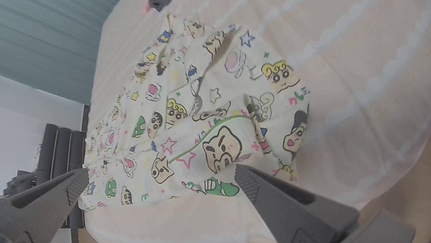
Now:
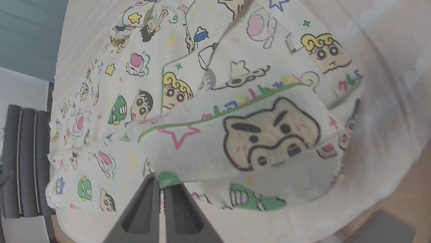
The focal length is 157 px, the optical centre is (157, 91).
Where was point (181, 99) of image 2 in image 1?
[178, 117]
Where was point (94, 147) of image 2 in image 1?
[121, 155]
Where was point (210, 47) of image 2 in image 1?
[197, 80]
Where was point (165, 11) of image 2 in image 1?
[173, 51]
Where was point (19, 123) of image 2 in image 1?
[55, 141]
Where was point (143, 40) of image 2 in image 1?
[157, 74]
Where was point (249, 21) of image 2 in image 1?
[227, 57]
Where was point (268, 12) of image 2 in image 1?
[240, 48]
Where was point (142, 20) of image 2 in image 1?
[157, 58]
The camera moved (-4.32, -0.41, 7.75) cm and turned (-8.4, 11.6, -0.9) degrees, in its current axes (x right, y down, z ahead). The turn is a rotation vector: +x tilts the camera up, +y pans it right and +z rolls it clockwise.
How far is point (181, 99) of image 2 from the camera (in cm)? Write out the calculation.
Same point in image 1: (178, 117)
Lens distortion: small
Corrected for the turn = (178, 117) rotated by (8.4, -11.6, 0.9) degrees = (146, 94)
Shift in x = 146 - 181 = -35 px
Pixels from centre = 146 - 157 = -11 px
Depth = (focal length * move right - pixels from centre * move ahead) / shift = (157 * (-4.32) - (-11) * 7.75) / (-35) = (-678.24 - (-85.25)) / (-35) = -592.99 / (-35) = 16.9 cm
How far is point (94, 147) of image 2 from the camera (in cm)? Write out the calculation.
Same point in image 1: (121, 155)
Lens distortion: too large to triangulate
Depth ~ 25.6 cm
